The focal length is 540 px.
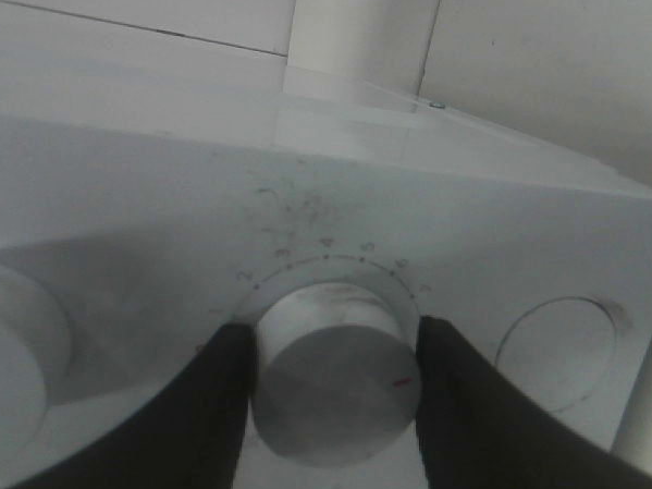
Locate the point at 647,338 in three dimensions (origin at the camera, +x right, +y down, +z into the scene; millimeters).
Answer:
(87, 25, 150)

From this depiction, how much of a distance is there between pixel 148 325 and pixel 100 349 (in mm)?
11

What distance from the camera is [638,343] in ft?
0.492

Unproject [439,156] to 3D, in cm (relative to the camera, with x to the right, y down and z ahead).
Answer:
(2.9, -2.3, 14.0)

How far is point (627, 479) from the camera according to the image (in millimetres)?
64

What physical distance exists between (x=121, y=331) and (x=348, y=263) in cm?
5.1

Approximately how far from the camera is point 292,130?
0.447 feet

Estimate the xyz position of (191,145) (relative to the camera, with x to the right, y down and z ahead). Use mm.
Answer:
(-27, -20, 107)

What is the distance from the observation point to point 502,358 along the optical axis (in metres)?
0.141

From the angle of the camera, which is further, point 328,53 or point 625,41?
point 328,53

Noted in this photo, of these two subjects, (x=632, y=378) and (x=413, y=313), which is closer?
(x=413, y=313)

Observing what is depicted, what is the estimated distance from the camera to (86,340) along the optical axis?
117mm

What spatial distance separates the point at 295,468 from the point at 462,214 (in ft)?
0.253

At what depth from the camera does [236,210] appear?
113 mm

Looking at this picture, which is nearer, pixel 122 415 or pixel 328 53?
pixel 122 415

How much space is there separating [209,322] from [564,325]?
8.9cm

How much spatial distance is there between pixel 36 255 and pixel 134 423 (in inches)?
1.89

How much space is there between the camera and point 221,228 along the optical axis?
114mm

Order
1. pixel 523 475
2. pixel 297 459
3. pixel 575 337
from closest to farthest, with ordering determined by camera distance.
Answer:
pixel 523 475, pixel 297 459, pixel 575 337

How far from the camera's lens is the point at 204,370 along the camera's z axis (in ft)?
0.309

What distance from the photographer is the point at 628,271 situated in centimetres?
14.0

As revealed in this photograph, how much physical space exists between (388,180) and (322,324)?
0.114 feet

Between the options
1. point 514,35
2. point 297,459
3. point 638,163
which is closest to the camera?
point 297,459
